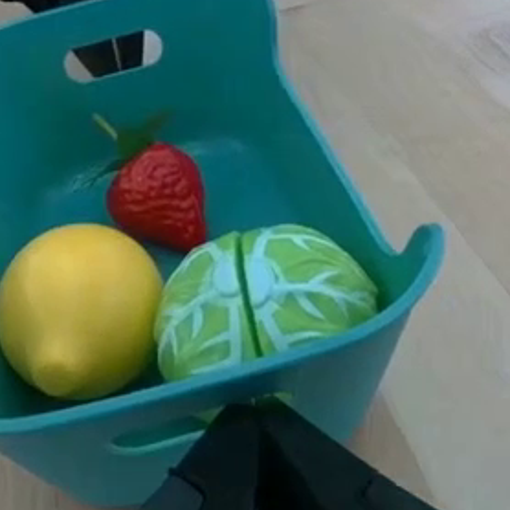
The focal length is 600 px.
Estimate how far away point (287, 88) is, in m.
0.173
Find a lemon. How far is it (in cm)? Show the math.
Position in the image: (77, 292)
Endpoints: (63, 396), (88, 224)
Size in the image = sqrt((88 - 63)^2 + (396 - 224)^2) = 174 px
Real size ≈ 4.4 cm
Depth = focal length * real size / size in the image = 600 * 4.4 / 174 = 15.2 cm
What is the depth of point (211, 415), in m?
0.109
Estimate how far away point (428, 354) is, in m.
0.160
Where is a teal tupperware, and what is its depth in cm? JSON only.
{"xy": [17, 149], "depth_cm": 20.9}
